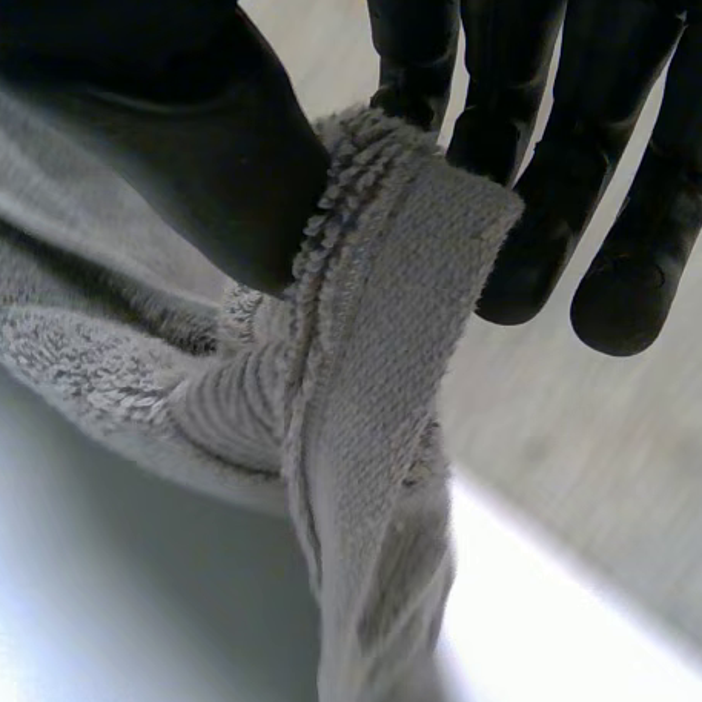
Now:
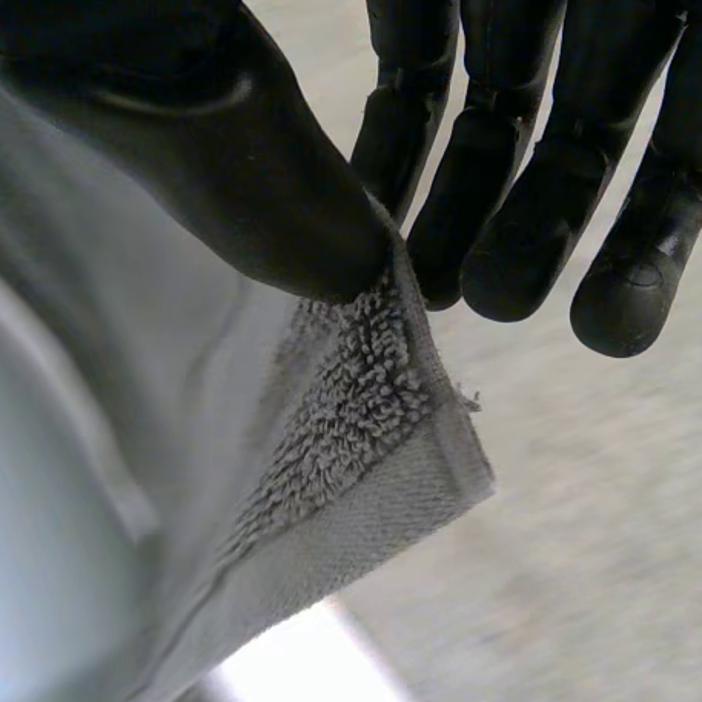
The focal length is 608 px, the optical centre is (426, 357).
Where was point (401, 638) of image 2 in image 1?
[639, 574]
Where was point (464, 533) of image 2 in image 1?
[676, 456]
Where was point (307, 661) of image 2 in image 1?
[555, 606]
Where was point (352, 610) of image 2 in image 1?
[581, 557]
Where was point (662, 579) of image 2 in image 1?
out of view
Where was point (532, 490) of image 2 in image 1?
out of view
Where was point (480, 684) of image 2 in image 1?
out of view
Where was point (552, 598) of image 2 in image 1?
out of view
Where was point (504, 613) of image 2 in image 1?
out of view
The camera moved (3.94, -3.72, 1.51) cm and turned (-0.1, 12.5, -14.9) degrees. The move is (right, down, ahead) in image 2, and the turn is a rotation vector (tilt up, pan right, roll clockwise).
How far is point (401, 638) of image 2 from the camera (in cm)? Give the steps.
Match in image 1: (639, 574)
Lens distortion: small
Corrected for the turn = (639, 574) rotated by (0.1, -12.5, 14.9) degrees = (441, 593)
Parallax in y = 593 - 638 = -45 px
Pixels from centre = 593 - 357 = 236 px
Depth = (focal length * move down - pixels from centre * move ahead) / parallax = (608 * (-3.72) - 236 * 1.51) / (-45) = (-2261.76 - 356.36) / (-45) = -2618.12 / (-45) = 58.2 cm
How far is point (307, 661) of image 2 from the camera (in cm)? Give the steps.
Match in image 1: (555, 606)
Lens distortion: small
Corrected for the turn = (555, 606) rotated by (0.1, -12.5, 14.9) degrees = (355, 610)
Parallax in y = 610 - 661 = -51 px
Pixels from centre = 610 - 357 = 253 px
Depth = (focal length * move down - pixels from centre * move ahead) / parallax = (608 * (-3.72) - 253 * 1.51) / (-51) = (-2261.76 - 382.03) / (-51) = -2643.79 / (-51) = 51.8 cm
